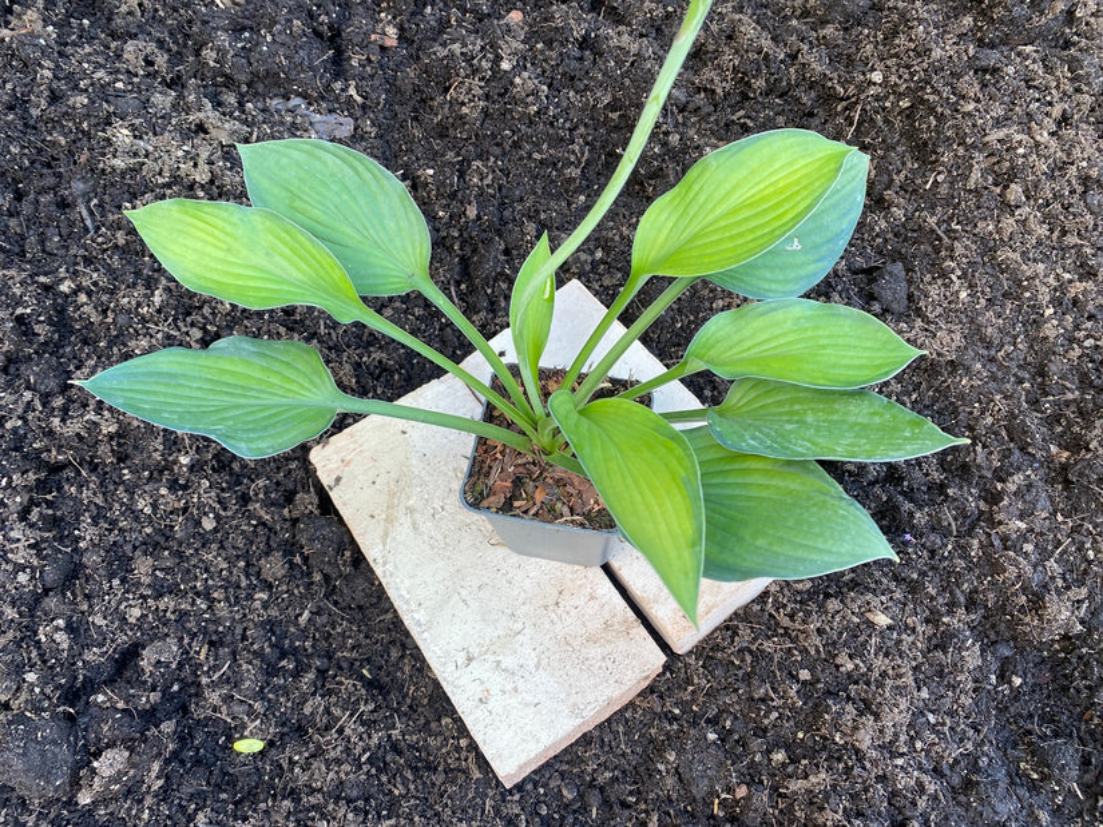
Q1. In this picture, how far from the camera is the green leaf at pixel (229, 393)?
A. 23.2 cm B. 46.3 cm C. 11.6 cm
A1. B.

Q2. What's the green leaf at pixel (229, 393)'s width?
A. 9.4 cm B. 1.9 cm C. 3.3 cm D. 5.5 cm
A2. D.

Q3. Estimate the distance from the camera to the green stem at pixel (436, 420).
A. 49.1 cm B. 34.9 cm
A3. A.

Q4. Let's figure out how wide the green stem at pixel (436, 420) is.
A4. 0.7 cm

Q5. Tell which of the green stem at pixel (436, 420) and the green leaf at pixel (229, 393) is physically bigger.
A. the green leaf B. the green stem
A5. A.

